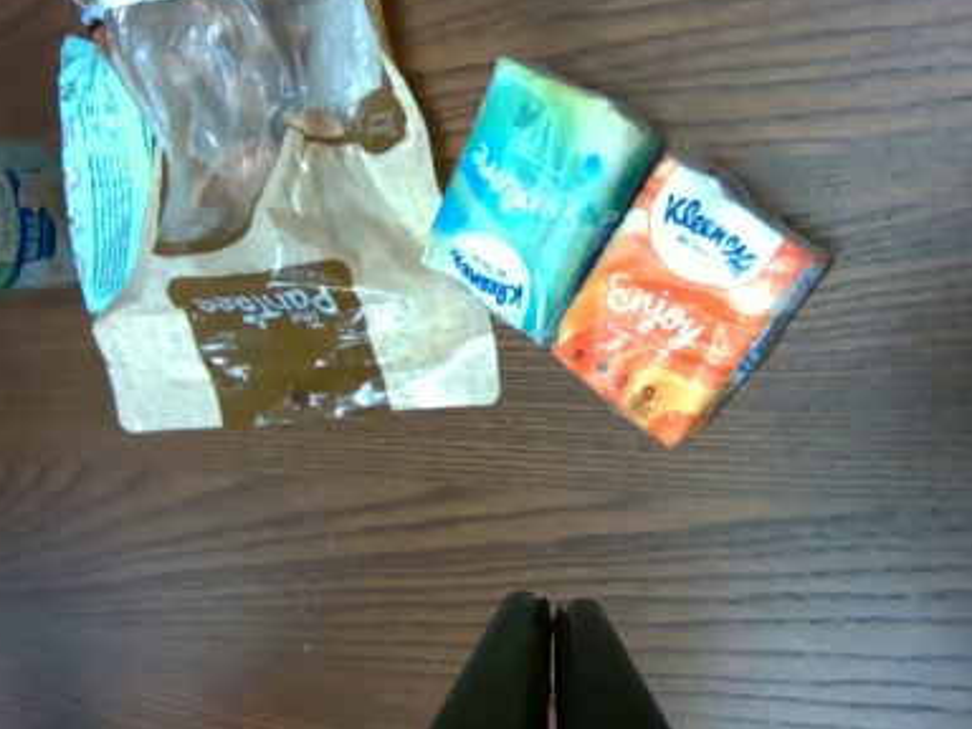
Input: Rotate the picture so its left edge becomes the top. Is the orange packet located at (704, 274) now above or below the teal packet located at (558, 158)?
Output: below
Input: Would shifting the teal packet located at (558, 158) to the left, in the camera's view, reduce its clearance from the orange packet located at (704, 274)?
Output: no
